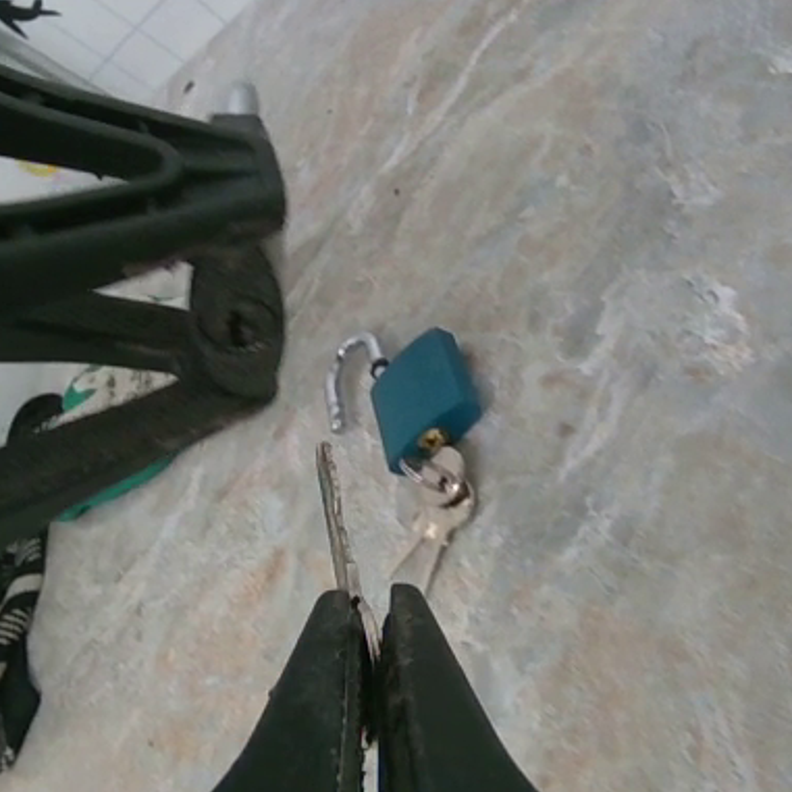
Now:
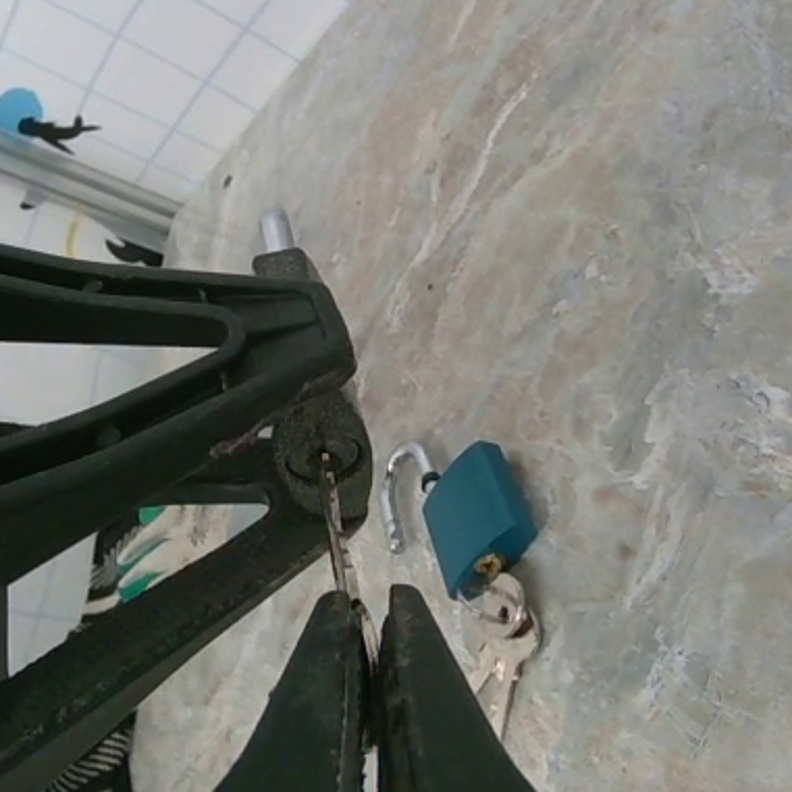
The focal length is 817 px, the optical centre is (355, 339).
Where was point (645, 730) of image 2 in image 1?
[565, 584]
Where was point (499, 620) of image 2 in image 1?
[437, 488]
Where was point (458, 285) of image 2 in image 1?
[426, 191]
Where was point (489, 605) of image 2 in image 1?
[428, 476]
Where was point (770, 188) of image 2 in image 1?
[741, 112]
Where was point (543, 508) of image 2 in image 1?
[490, 392]
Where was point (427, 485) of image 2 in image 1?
[376, 371]
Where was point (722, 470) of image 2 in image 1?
[666, 358]
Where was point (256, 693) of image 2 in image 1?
[174, 570]
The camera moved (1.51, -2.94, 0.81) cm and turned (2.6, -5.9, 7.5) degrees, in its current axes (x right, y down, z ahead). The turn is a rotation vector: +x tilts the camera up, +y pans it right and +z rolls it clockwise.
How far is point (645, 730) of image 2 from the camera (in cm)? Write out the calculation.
In image 1: (565, 584)
Lens distortion: small
With the camera's turn undone = (565, 584) rotated by (-2.6, 5.9, -7.5) degrees = (696, 597)
Parallax in y = 597 - 730 = -133 px
Pixels from centre = 597 - 339 = 258 px
Depth = (focal length * move down - pixels from centre * move ahead) / parallax = (817 * (-2.94) - 258 * 0.81) / (-133) = (-2401.98 - 208.98) / (-133) = -2610.96 / (-133) = 19.6 cm
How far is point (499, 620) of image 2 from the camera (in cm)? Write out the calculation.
In image 1: (437, 488)
Lens distortion: small
With the camera's turn undone = (437, 488) rotated by (-2.6, 5.9, -7.5) degrees = (546, 512)
Parallax in y = 512 - 620 = -108 px
Pixels from centre = 512 - 339 = 173 px
Depth = (focal length * move down - pixels from centre * move ahead) / parallax = (817 * (-2.94) - 173 * 0.81) / (-108) = (-2401.98 - 140.13) / (-108) = -2542.11 / (-108) = 23.5 cm
